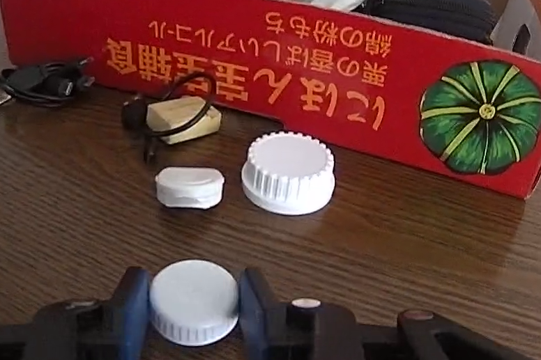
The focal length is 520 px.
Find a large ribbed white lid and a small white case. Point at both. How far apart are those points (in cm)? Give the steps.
Large ribbed white lid: at (286, 175), depth ≈ 21.0 cm
Small white case: at (189, 189), depth ≈ 20.5 cm
Gap in the image plane ≈ 4.0 cm
Depth gap = 21.0 - 20.5 = 0.5 cm
Total distance = sqrt(gap in the image plane^2 + depth gap^2) = sqrt(4.0^2 + 0.5^2) = 4.0 cm
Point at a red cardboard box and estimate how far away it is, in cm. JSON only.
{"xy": [261, 81], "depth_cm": 25.1}
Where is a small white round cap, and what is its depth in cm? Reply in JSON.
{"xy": [194, 310], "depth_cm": 13.5}
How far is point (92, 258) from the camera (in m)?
0.19
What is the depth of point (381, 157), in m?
0.24
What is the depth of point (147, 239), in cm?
20.2
